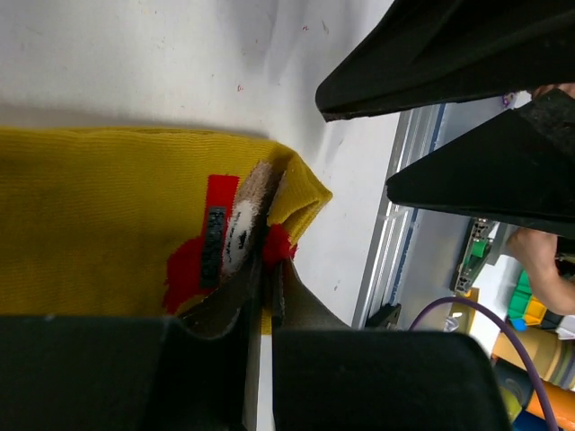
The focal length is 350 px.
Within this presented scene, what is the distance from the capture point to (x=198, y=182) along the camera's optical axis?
0.111 m

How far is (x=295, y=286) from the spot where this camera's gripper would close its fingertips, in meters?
0.048

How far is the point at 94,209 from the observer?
8.9cm

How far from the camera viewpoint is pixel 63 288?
8.8 cm

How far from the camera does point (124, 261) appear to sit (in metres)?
0.100

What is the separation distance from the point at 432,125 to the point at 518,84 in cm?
24.2

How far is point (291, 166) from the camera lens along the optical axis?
137 mm

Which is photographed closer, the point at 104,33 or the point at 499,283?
the point at 104,33

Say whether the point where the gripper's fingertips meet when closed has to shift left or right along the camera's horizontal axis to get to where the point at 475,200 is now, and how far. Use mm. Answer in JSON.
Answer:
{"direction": "right", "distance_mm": 78}

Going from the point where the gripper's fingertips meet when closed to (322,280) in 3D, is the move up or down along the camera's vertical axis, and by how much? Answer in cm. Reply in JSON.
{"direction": "down", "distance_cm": 2.2}

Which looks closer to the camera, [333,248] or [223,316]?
[223,316]

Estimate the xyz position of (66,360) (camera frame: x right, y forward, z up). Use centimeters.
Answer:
(-2.0, 3.2, -1.3)

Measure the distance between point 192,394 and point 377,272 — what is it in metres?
0.279

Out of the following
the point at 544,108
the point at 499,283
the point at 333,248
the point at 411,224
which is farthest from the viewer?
the point at 499,283

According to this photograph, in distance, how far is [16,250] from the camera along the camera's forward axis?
0.078 m

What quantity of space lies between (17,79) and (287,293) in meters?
0.080

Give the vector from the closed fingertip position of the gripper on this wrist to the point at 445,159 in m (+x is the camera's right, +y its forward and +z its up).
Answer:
(0.074, 0.000, 0.043)

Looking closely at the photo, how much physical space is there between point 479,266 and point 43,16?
2.983 feet

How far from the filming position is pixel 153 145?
9.5 centimetres

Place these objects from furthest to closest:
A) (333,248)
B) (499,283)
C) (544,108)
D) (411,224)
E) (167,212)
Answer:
(499,283) → (411,224) → (333,248) → (544,108) → (167,212)

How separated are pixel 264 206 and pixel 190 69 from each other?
0.180ft

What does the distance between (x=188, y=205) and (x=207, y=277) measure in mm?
28

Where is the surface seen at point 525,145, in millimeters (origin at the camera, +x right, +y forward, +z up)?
(91, 132, 28)

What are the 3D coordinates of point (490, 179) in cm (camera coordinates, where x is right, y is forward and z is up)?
(7.8, 13.4, 1.5)

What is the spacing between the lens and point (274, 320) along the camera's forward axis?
3.14 inches

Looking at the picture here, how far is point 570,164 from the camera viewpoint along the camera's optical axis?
0.120 metres

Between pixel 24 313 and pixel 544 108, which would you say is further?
pixel 544 108
